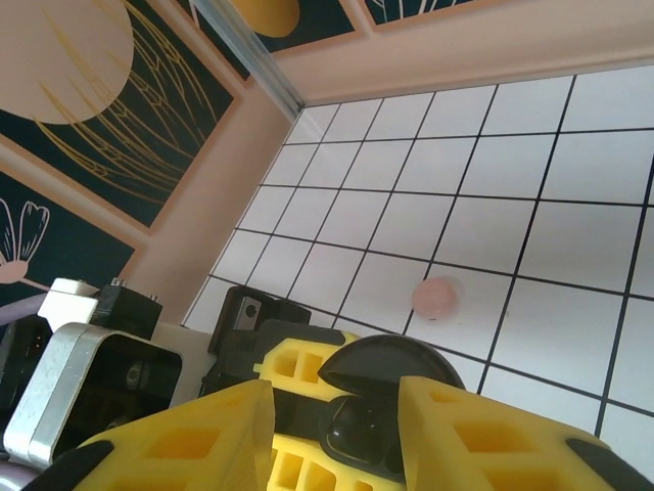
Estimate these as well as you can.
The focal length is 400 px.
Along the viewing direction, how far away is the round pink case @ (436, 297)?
45.8 centimeters.
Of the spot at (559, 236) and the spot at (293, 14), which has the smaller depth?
The spot at (559, 236).
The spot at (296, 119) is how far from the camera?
84.8 centimeters.
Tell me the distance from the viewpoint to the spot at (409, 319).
47.9 centimeters.
